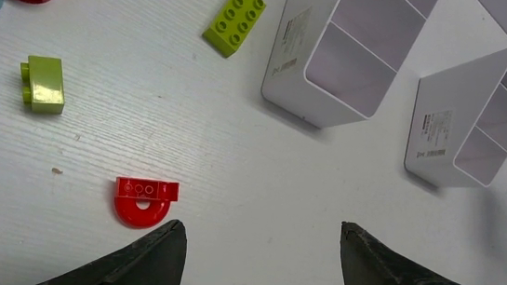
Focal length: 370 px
**Which vertical rule-of-thirds line is the white divided plastic bin seen at (354, 17) farther from: left or right?**
left

**If the camera were level and pointing due south, would the white divided plastic bin seen at (354, 17) be toward the east or west?**
west

